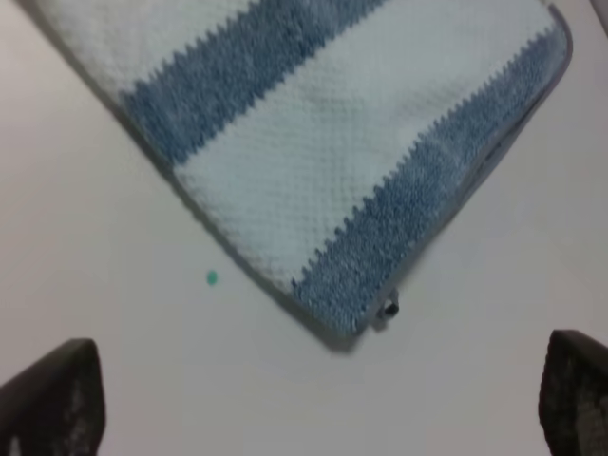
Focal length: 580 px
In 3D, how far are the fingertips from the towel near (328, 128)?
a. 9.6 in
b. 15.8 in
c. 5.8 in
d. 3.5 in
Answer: a. 9.6 in
